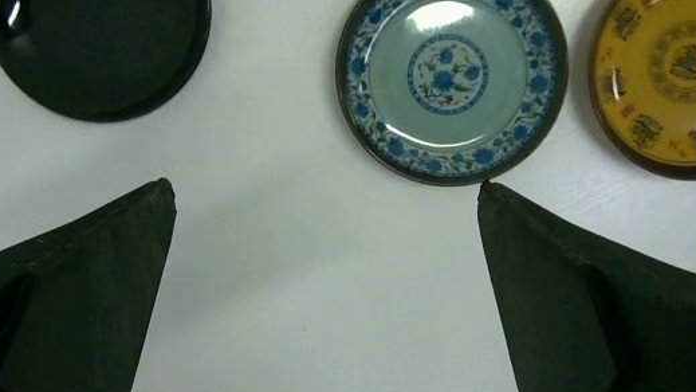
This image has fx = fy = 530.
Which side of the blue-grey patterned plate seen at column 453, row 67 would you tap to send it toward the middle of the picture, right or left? Right
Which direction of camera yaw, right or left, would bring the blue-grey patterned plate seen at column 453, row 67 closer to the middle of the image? Right
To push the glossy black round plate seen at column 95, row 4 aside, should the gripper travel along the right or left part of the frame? Left
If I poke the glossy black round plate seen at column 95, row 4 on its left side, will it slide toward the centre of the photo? Yes
